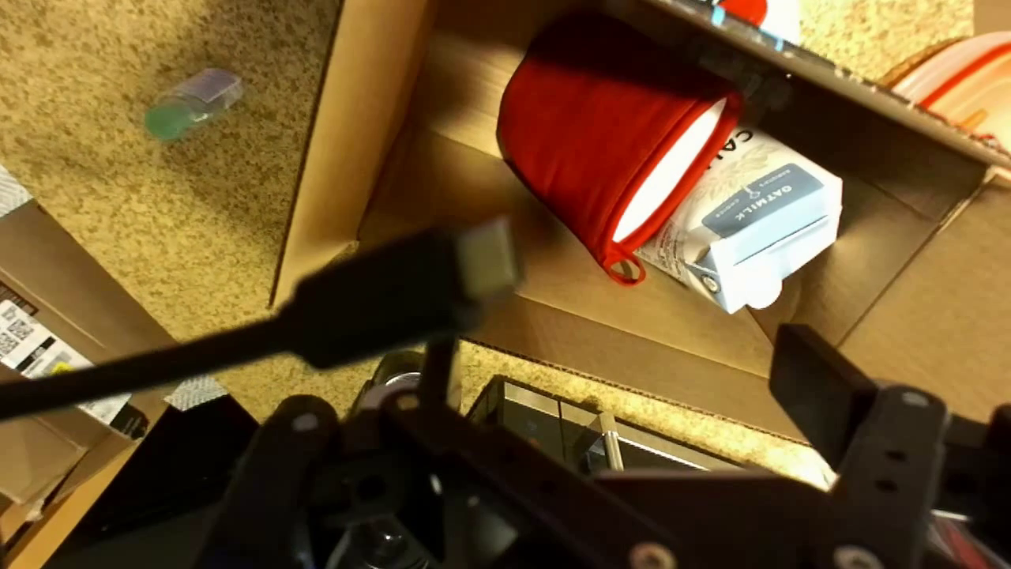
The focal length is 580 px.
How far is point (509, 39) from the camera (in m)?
0.483
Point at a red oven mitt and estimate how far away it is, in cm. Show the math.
Location: (616, 115)
Opposite edges: (555, 214), (657, 45)
Apparent size = √((657 − 555)² + (214 − 45)²) = 197 px
Physical size ≈ 14.2 cm
Distance from the camera = focal length × physical size ÷ apparent size = 580 × 14.2 ÷ 197 = 41.8 cm
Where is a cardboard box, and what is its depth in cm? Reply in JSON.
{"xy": [405, 171], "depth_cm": 42.6}
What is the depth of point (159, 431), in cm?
99.2
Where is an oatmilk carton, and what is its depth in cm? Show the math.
Location: (753, 224)
Opposite edges: (698, 291), (806, 158)
Apparent size = √((806 − 698)² + (291 − 158)²) = 171 px
Physical size ≈ 11.2 cm
Distance from the camera = focal length × physical size ÷ apparent size = 580 × 11.2 ÷ 171 = 38.0 cm
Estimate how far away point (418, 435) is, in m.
0.105
